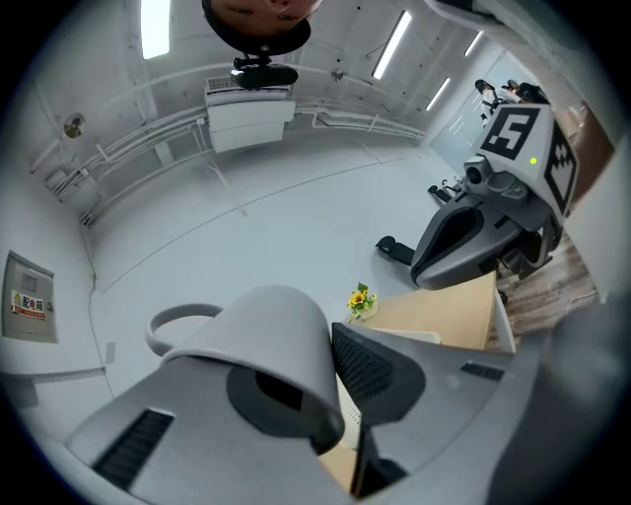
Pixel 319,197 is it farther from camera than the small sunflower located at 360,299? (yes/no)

yes

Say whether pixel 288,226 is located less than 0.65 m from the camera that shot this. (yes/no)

no

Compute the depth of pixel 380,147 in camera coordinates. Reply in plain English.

Approximately 2.67 m.

